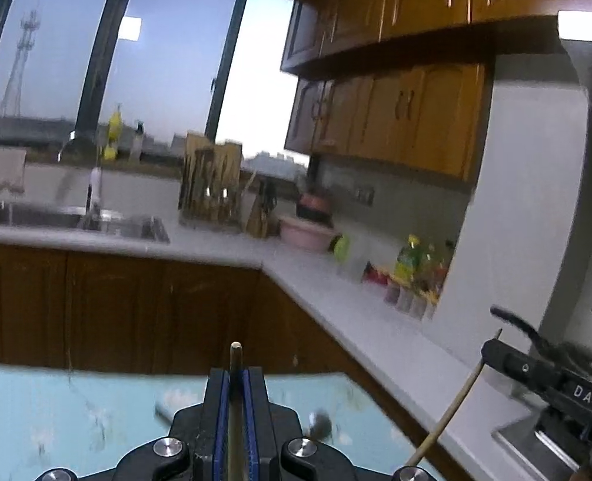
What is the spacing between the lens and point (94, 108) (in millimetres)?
1554

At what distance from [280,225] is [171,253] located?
0.71 m

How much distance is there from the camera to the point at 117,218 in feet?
4.80

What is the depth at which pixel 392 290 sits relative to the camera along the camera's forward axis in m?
1.22

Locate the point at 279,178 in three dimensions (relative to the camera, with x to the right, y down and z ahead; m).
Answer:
(-0.085, -0.353, 2.040)

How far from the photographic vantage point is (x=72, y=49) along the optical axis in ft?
4.67

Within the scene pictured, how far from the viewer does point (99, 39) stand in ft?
4.84

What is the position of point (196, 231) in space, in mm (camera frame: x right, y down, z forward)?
(-440, -46, 1576)

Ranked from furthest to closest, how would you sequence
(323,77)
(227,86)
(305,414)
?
(227,86) > (323,77) > (305,414)

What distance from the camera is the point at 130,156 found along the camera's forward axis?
1.59 m

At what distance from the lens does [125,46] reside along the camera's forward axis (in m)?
1.56

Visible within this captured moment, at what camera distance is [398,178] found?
1.58 meters

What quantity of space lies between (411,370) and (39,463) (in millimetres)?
741

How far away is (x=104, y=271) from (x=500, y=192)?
1.25 metres

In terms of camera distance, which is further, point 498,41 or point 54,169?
point 54,169

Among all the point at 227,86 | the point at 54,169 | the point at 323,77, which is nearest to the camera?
the point at 54,169

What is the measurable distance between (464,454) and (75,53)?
7.043 ft

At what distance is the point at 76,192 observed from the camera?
1.46m

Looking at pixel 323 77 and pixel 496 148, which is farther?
pixel 323 77

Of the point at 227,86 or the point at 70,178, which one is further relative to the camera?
the point at 227,86

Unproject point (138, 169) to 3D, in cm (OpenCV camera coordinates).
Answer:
(-72.2, -35.1, 157.4)

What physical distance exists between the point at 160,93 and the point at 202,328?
4.028ft

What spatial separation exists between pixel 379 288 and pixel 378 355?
0.64m
